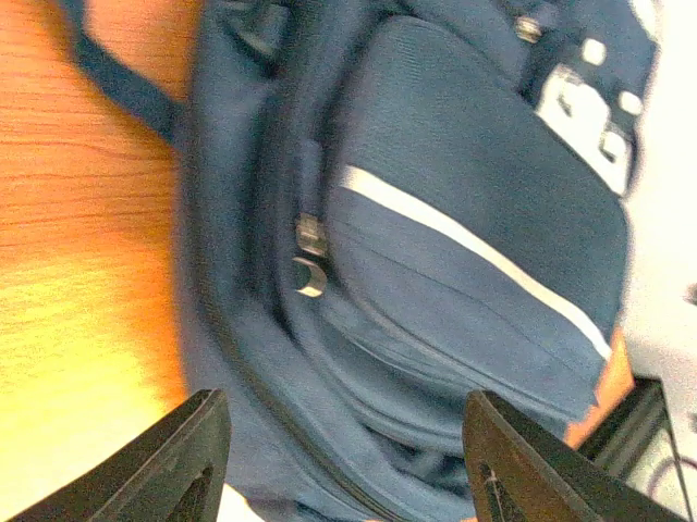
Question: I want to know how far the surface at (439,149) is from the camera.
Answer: About 192 mm.

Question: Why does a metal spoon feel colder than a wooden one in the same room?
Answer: Metal conducts heat away from your hand faster than wood does.

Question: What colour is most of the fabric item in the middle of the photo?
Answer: Most of it is dark navy blue.

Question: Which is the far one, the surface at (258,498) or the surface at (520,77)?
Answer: Looks like the surface at (520,77).

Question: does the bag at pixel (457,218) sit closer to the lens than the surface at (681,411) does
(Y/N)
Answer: Y

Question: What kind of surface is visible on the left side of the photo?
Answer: An orange-brown wood-grain surface

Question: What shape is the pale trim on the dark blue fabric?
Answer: A long, narrow strip

